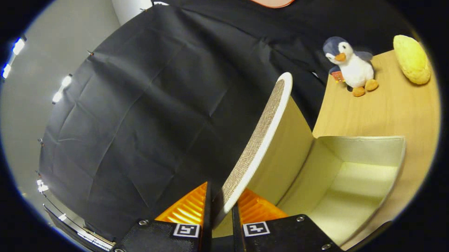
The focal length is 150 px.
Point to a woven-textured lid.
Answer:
(260, 133)

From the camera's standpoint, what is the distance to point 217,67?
2.914ft

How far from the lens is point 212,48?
0.90m

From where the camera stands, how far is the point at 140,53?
0.78 meters

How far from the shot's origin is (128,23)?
2.519 feet

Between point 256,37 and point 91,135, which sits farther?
point 256,37

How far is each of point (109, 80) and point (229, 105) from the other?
0.79 metres

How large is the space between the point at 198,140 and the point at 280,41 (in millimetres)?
860

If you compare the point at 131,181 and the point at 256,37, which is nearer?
the point at 131,181

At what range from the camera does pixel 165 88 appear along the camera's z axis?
80.1 centimetres

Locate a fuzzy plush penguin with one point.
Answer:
(350,66)

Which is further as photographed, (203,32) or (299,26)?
(203,32)

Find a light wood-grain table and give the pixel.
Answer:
[388,105]

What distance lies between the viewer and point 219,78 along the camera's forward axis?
888 millimetres

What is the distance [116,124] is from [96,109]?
195 mm

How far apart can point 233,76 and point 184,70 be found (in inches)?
12.22

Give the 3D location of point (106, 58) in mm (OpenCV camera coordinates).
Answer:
(-814, -531, 714)

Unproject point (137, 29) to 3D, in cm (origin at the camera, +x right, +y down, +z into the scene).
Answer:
(-66.1, -84.0, 78.7)

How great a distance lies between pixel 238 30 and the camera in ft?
2.82

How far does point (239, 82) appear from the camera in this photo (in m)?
0.93
